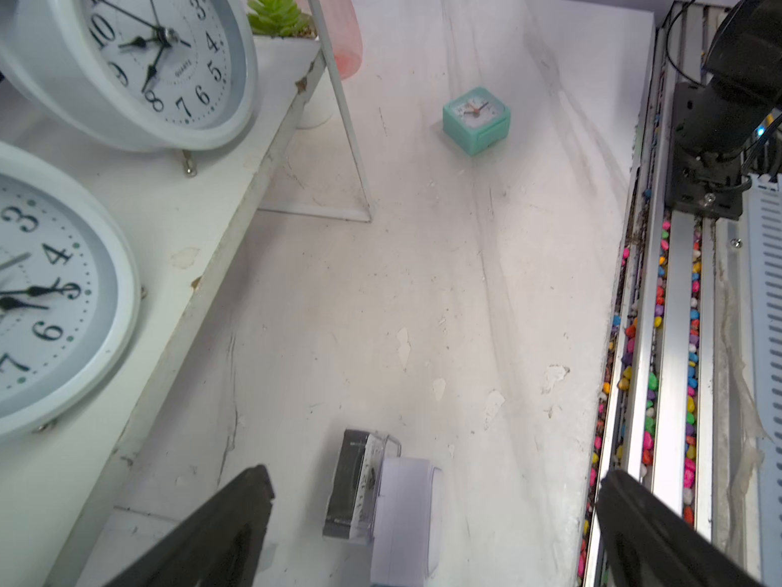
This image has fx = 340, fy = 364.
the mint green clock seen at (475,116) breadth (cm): 7.2
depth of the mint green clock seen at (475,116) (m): 0.398
